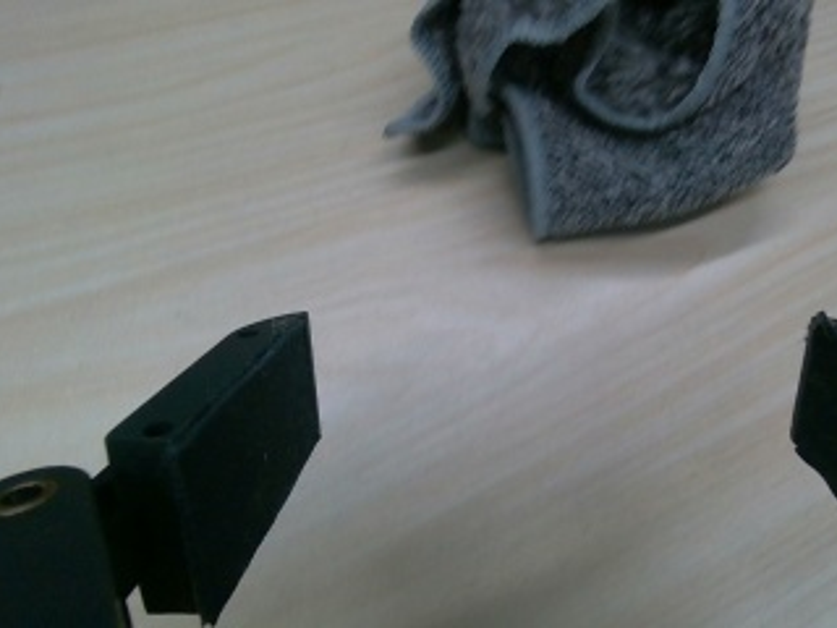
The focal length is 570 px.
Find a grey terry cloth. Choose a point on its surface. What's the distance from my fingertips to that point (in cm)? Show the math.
Where the fingertips would meet: pixel (553, 352), depth ≈ 11.4 cm
Grey terry cloth: pixel (634, 95), depth ≈ 15.5 cm
Forward = object depth − fingertip depth = 15.5 − 11.4 = 4.1 cm
Right of the fingertips ≈ 2.6 cm
Down from the fingertips ≈ -6.7 cm
Total distance = √(forward² + right² + down²) = √(4.1² + 2.6² + (-6.7)²) = 8.3 cm
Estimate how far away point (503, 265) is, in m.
0.16
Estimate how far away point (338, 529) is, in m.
0.13
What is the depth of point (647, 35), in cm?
15.3
